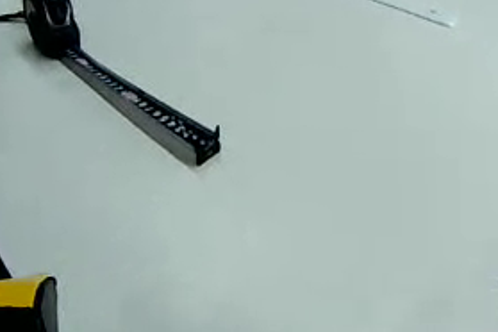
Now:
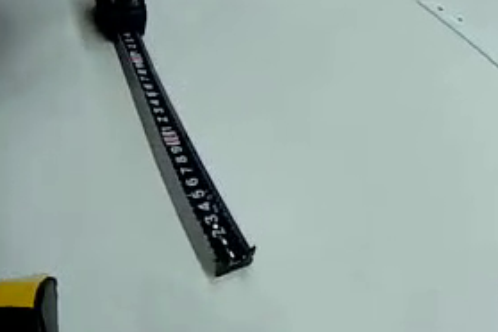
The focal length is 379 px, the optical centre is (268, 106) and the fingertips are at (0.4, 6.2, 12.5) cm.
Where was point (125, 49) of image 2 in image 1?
[71, 60]
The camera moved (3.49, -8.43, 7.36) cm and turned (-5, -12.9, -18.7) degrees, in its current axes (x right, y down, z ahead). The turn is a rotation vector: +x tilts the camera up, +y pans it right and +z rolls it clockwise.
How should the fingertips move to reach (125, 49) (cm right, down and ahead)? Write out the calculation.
Match in image 1: (71, 60)
Lens distortion: too large to triangulate
Depth: about 32.2 cm
Right of the camera: about -12.9 cm
Down from the camera: about -5.2 cm
Offset = (right, down, depth) - fingertips = (-12.9, -5.2, 32.2) - (0.4, 6.2, 12.5) = (-13.3, -11.4, 19.7) cm
Between the fingers? no
